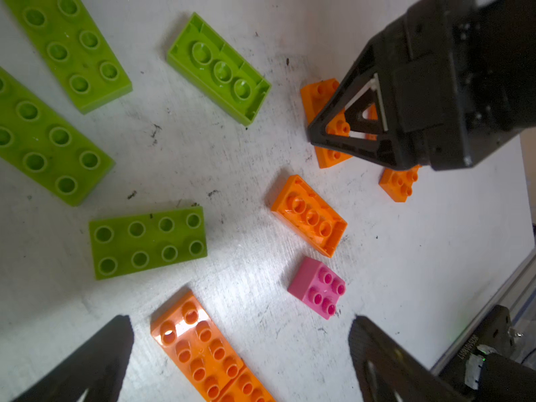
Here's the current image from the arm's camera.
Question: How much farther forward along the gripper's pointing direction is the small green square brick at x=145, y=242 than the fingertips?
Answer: 1.7 inches

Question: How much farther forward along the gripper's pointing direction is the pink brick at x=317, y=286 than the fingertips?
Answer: 2.4 inches

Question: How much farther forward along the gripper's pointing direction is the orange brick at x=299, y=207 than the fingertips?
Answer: 3.5 inches

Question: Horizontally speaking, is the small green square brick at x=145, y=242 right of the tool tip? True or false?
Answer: false

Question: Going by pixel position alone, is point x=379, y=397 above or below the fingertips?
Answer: below

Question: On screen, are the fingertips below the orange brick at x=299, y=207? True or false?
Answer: true

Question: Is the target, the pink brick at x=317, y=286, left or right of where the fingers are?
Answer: right

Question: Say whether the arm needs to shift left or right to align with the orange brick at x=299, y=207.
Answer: right

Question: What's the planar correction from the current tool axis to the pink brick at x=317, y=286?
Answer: 2.3 inches right and 1.6 inches down

